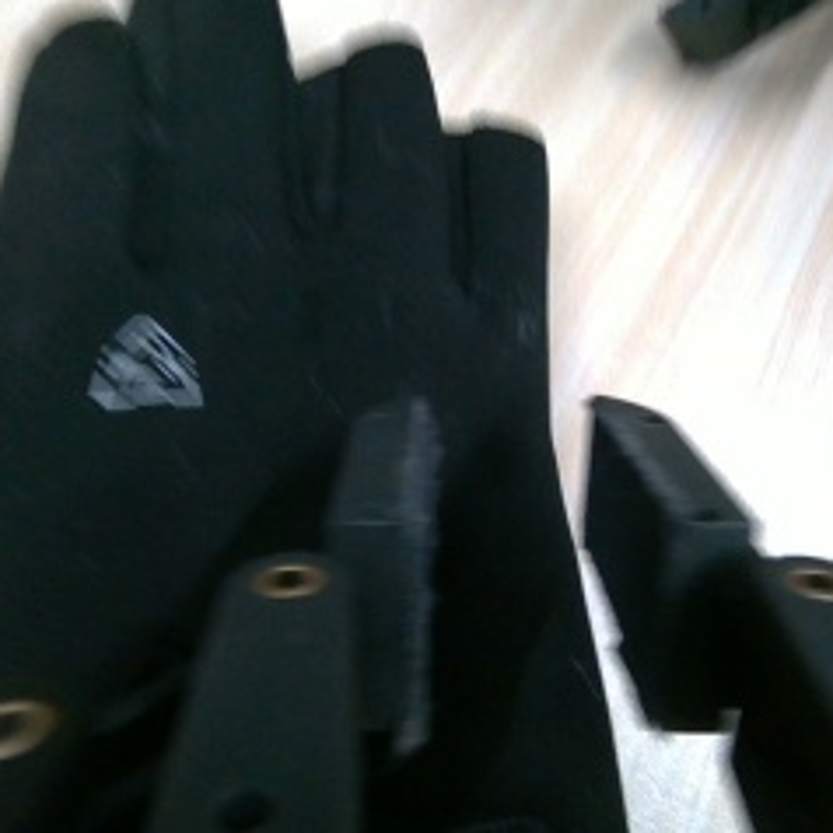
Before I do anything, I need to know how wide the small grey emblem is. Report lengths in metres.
0.016
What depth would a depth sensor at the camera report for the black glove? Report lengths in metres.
0.134
